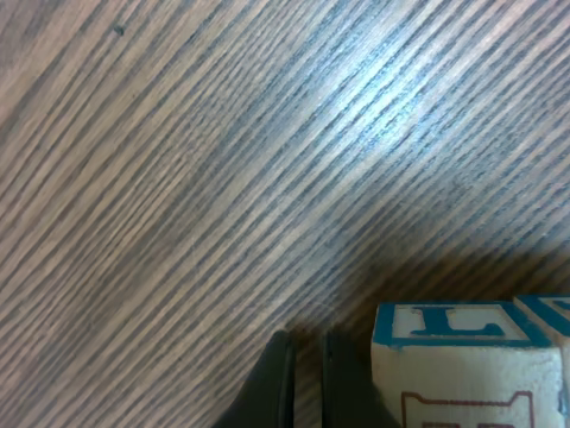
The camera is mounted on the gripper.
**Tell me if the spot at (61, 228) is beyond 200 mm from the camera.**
no

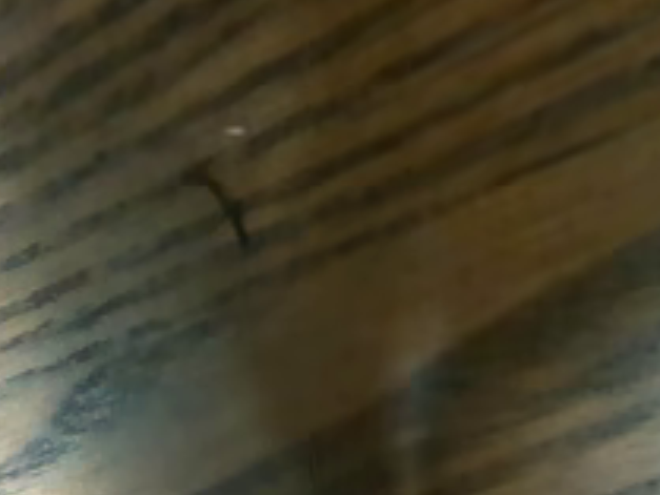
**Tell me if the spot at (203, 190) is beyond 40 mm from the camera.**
yes

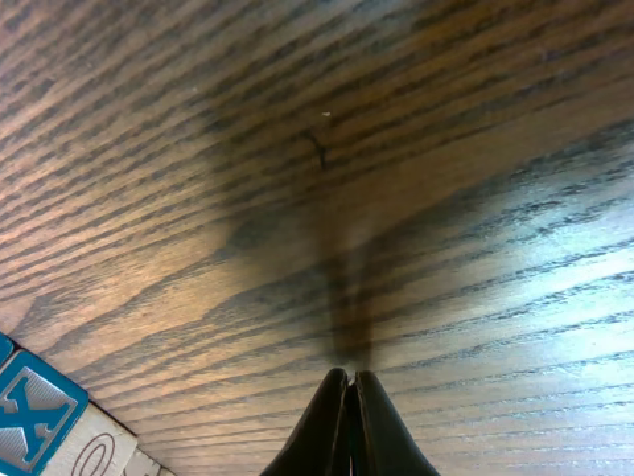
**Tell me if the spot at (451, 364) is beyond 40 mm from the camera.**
yes

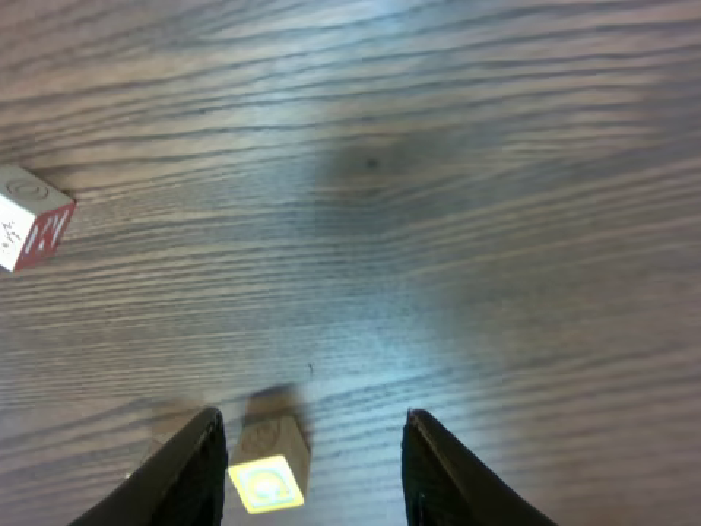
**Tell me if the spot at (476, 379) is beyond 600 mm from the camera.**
no

